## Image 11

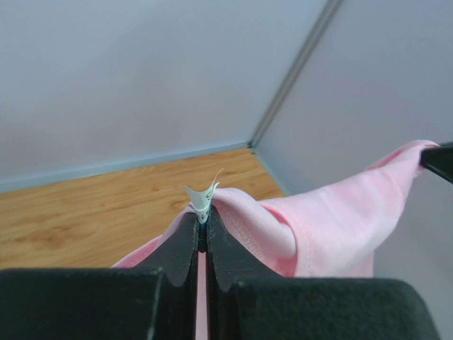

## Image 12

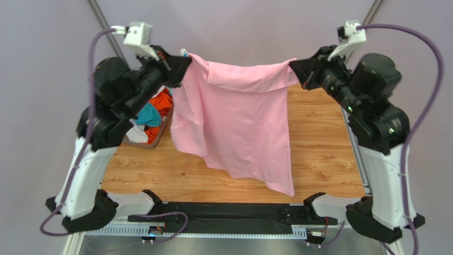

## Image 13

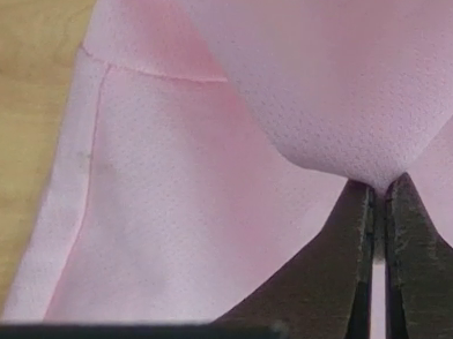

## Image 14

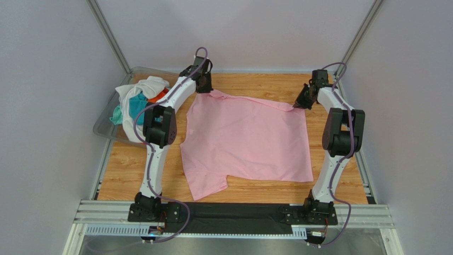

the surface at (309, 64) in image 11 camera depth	921 millimeters
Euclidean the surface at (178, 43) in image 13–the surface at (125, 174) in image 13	38 millimeters
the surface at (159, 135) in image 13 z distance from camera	206 millimeters
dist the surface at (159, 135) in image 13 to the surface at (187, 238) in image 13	29 millimeters
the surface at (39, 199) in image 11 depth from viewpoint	686 millimeters
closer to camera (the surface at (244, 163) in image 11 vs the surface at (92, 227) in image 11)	the surface at (92, 227) in image 11
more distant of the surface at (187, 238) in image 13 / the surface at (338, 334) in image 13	the surface at (187, 238) in image 13
